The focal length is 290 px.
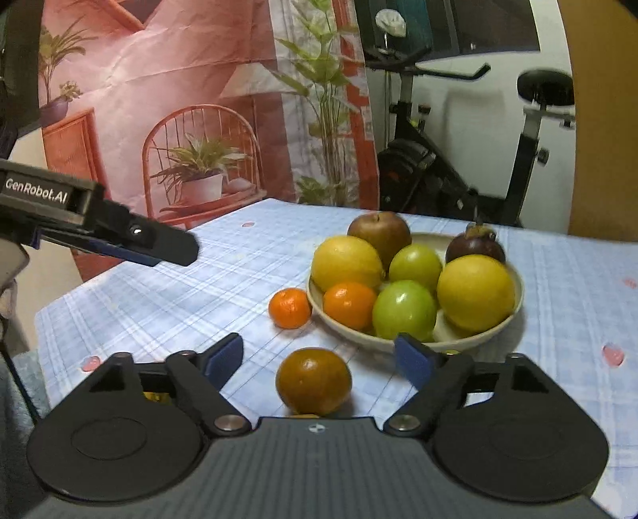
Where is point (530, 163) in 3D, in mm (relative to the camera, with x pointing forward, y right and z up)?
(700, 658, 293)

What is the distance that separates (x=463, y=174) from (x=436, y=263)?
1239mm

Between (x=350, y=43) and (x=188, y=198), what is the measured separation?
87.4 centimetres

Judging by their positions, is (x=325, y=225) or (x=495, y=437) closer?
(x=495, y=437)

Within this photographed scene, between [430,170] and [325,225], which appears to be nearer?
[325,225]

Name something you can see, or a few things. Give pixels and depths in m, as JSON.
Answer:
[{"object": "brownish apple", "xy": [379, 234], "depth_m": 0.271}, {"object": "cream bowl", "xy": [514, 311], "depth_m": 0.176}, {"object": "dark mangosteen", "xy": [474, 246], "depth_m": 0.225}, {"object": "darker orange fruit", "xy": [313, 379], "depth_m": 0.146}, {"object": "small mandarin", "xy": [349, 305], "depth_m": 0.209}]

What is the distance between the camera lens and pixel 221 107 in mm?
849

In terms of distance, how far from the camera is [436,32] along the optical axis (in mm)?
1176

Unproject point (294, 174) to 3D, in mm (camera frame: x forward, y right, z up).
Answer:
(1059, -77, 308)

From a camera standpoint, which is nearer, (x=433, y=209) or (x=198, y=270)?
(x=198, y=270)

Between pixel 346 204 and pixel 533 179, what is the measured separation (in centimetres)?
80.2

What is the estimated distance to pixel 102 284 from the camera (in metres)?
0.37

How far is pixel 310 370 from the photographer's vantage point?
14.8cm

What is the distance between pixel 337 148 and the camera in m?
1.10

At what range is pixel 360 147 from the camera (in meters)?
1.14

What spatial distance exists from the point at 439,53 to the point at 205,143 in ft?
4.18

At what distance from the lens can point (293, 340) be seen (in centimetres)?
22.9

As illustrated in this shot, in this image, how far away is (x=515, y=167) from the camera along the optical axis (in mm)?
754
